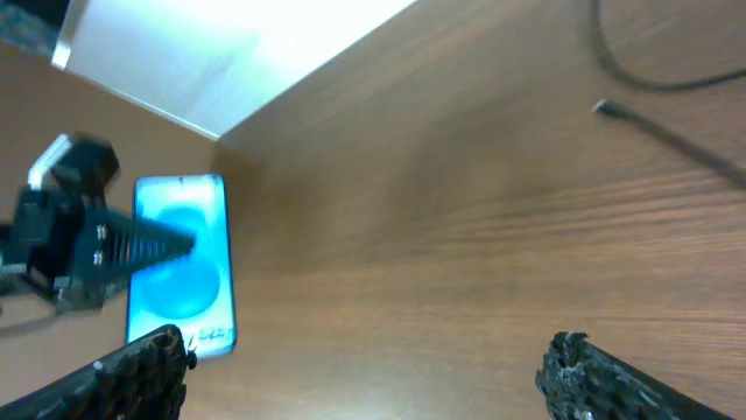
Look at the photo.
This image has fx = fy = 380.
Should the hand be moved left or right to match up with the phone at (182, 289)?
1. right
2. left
2

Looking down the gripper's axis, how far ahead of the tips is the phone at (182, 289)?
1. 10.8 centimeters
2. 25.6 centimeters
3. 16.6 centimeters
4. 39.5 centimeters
3

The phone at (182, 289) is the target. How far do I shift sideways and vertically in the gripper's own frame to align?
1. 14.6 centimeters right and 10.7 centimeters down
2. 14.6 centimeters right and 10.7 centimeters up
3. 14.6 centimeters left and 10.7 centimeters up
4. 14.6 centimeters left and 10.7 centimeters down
4

